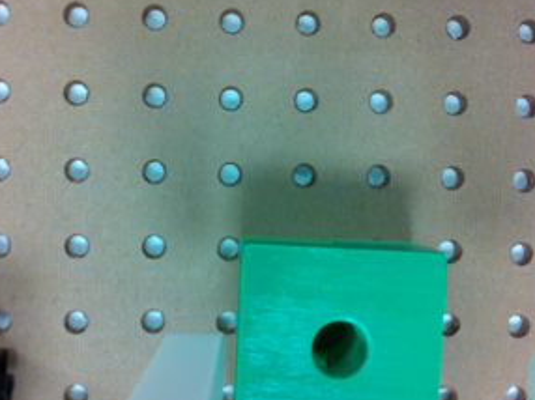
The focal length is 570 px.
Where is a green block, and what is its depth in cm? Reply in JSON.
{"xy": [339, 348], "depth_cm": 18.6}
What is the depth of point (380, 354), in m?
0.167
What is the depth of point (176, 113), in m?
0.191
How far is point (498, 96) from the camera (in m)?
0.197
